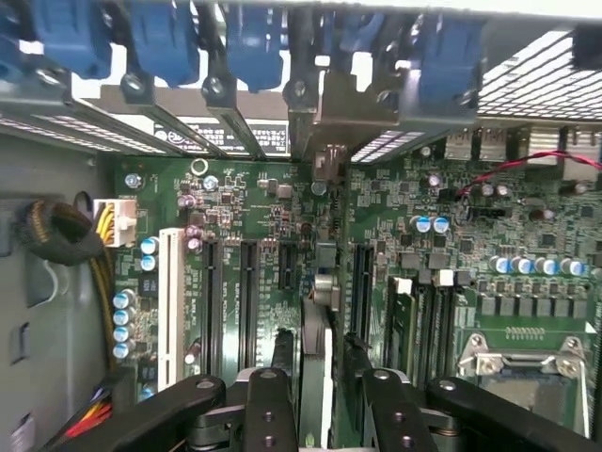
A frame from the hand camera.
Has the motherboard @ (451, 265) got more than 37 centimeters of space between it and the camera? nope
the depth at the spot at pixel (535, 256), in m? 0.205
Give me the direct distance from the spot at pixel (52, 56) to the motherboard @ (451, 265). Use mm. 195
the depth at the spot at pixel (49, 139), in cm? 14.6
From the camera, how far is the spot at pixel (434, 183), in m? 0.191
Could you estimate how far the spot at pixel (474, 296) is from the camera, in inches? 8.1
